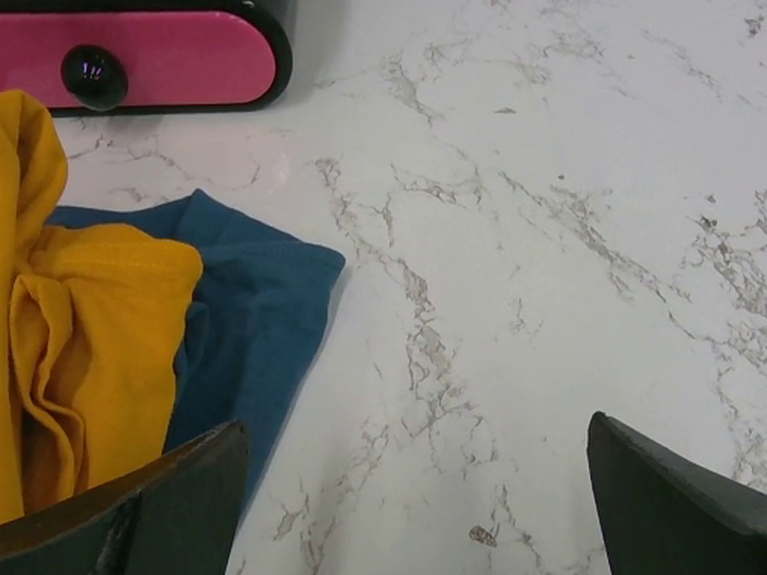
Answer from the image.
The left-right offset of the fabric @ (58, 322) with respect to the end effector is 10cm left.
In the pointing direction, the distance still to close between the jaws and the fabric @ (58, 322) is 3cm.
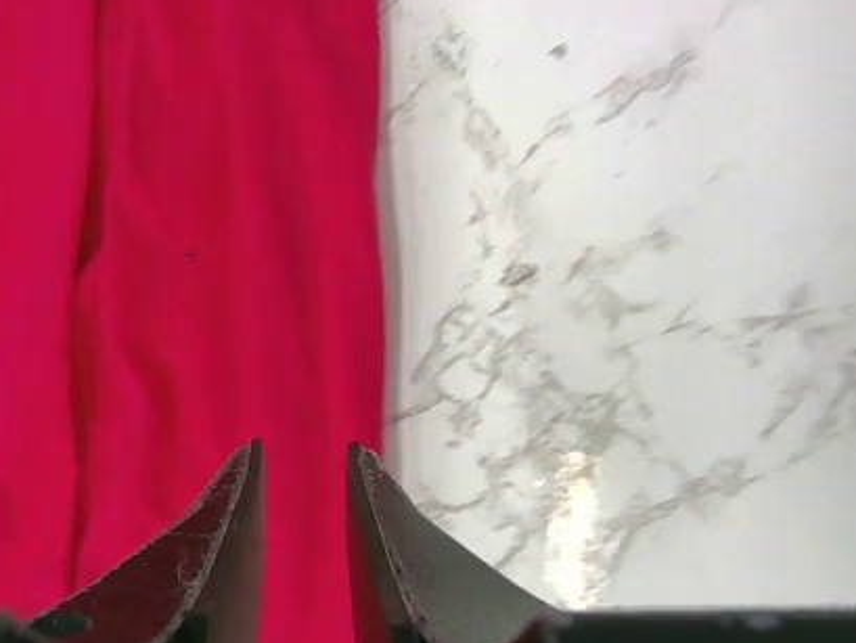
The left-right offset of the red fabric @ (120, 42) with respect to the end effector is 7cm left.
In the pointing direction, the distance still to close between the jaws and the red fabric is 22cm.
